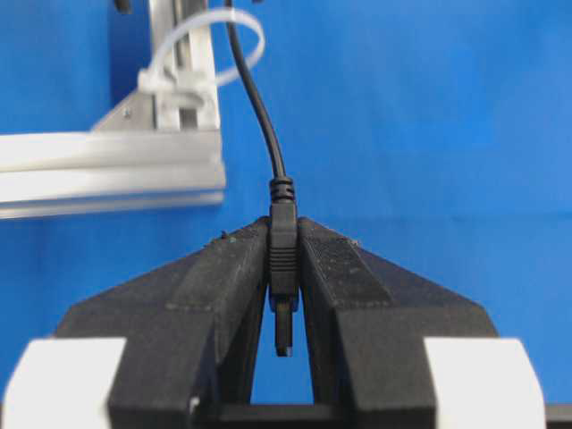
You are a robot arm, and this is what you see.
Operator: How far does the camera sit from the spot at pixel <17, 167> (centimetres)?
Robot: 24.3 centimetres
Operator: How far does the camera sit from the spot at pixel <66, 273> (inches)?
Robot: 10.1 inches
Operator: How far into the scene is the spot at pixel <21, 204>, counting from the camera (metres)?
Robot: 0.242 metres
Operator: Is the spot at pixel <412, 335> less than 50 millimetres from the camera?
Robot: no
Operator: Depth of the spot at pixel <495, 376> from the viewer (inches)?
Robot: 2.5 inches
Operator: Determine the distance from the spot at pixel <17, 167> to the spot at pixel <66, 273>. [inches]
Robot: 2.0 inches
